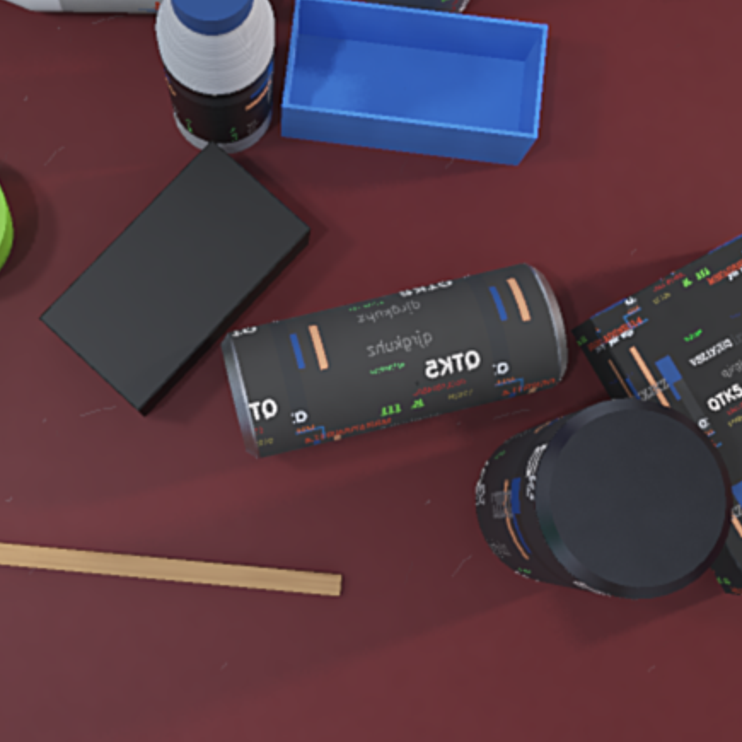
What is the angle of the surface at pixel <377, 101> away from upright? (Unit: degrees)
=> Roughly 90 deg.
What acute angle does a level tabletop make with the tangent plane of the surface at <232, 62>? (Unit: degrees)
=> Roughly 70 deg.
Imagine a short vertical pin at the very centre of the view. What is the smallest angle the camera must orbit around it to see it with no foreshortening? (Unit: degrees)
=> Roughly 81 deg.
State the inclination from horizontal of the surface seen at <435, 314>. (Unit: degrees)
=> Roughly 25 deg.
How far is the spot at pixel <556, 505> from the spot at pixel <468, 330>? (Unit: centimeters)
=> Roughly 9.9 cm.
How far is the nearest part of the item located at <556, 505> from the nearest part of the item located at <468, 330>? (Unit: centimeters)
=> Roughly 1.4 cm.
